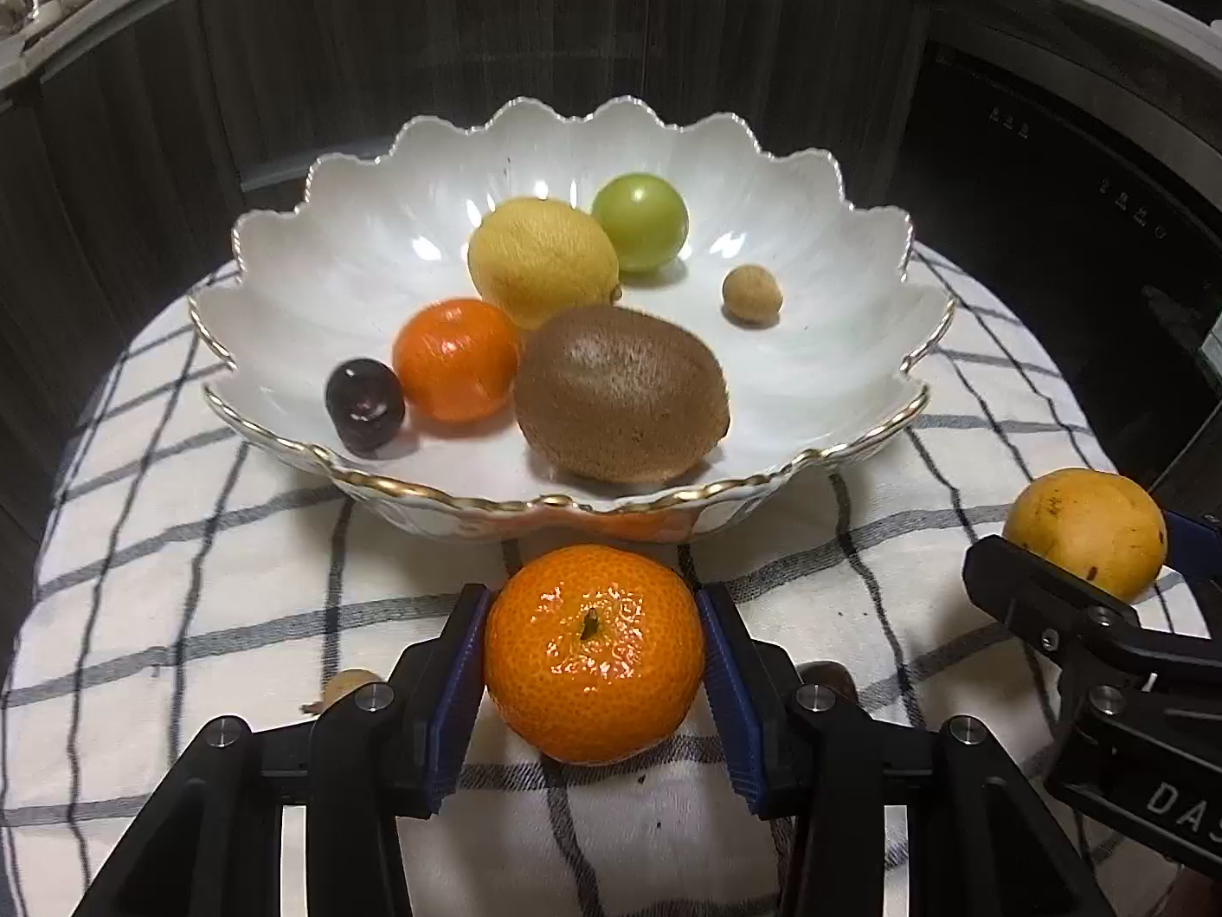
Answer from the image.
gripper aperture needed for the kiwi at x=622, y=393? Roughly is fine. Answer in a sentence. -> The real-world width of the kiwi at x=622, y=393 is close to 6 cm.
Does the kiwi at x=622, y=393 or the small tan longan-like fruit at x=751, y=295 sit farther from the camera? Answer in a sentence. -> Of the kiwi at x=622, y=393 and the small tan longan-like fruit at x=751, y=295, the one with the larger depth is the small tan longan-like fruit.
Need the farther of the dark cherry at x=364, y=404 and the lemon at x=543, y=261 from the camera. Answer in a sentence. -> In terms of distance to the camera, between the dark cherry at x=364, y=404 and the lemon at x=543, y=261 the larger belongs to the lemon.
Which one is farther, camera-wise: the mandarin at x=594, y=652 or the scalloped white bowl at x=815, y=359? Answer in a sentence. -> Of the pair the mandarin at x=594, y=652 and the scalloped white bowl at x=815, y=359, the one farther out is the scalloped white bowl.
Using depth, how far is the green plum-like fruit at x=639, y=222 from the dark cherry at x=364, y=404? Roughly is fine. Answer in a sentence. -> The distance of the green plum-like fruit at x=639, y=222 from the dark cherry at x=364, y=404 is about 14 cm.
